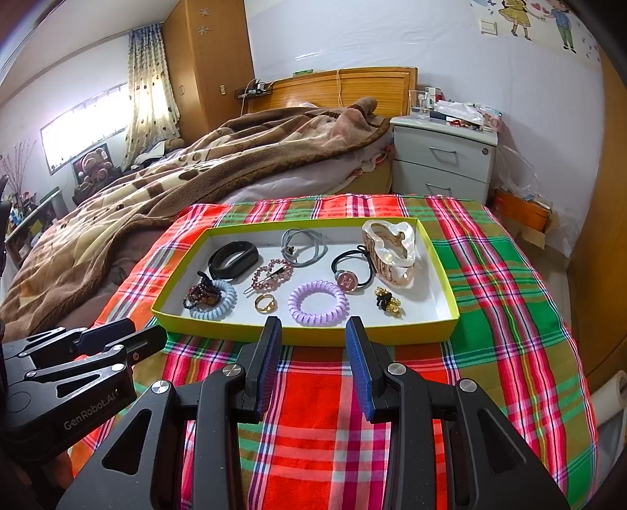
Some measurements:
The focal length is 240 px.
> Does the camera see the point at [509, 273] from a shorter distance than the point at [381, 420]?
Nope.
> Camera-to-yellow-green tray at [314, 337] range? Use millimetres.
Roughly 180 millimetres.
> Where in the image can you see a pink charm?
[348, 282]
